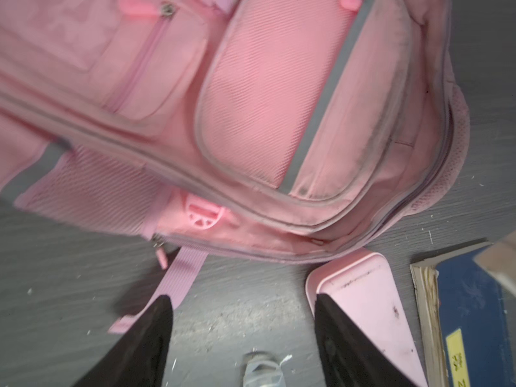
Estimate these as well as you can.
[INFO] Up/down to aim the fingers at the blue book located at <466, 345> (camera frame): Down
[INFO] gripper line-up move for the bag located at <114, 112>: Left: 88 millimetres and up: 62 millimetres
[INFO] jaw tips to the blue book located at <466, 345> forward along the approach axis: 89 millimetres
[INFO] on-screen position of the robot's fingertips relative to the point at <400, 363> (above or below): Above
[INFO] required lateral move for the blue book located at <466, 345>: Right
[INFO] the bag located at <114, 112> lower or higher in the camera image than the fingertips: Higher
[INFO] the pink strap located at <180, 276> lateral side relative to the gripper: Left
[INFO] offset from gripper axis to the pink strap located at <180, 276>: Left: 53 millimetres and down: 73 millimetres
